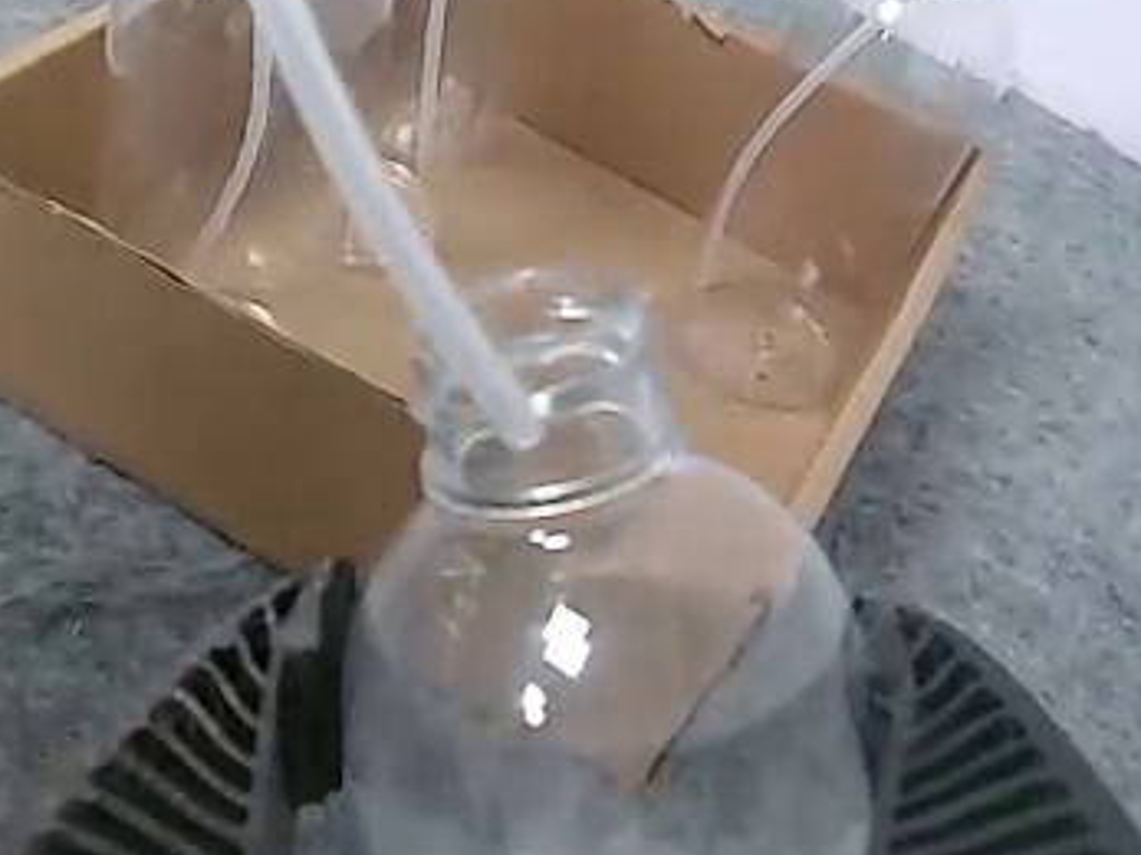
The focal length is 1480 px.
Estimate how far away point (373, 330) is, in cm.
29.7
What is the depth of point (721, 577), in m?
0.12
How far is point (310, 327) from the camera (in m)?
0.29
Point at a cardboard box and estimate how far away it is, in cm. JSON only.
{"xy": [50, 294], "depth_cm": 23.6}
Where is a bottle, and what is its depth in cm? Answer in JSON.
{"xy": [606, 764], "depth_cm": 12.0}
